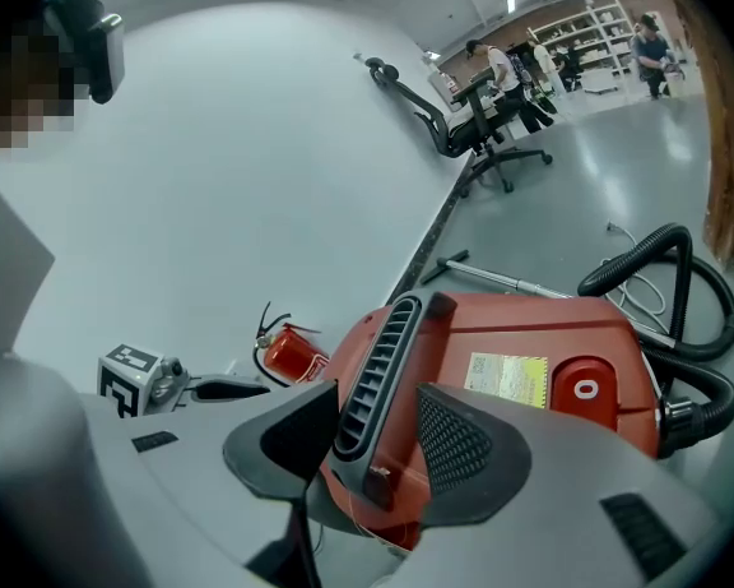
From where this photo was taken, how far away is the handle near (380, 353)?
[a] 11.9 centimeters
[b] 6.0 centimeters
a

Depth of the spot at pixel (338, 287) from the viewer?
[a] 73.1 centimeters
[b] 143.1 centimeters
a

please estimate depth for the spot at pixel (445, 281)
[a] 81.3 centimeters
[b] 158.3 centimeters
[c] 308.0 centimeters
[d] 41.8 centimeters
a

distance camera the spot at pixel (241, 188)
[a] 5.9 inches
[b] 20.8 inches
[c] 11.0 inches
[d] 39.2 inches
b

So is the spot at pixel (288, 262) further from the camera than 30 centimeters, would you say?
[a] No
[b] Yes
b

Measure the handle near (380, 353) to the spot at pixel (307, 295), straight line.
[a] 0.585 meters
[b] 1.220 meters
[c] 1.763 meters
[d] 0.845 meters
a

